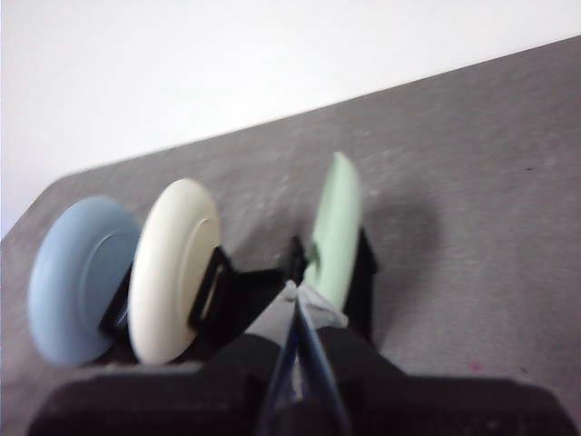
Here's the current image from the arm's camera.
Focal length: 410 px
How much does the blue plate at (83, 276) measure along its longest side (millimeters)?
roughly 189 mm
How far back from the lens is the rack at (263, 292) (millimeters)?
roughly 510 mm
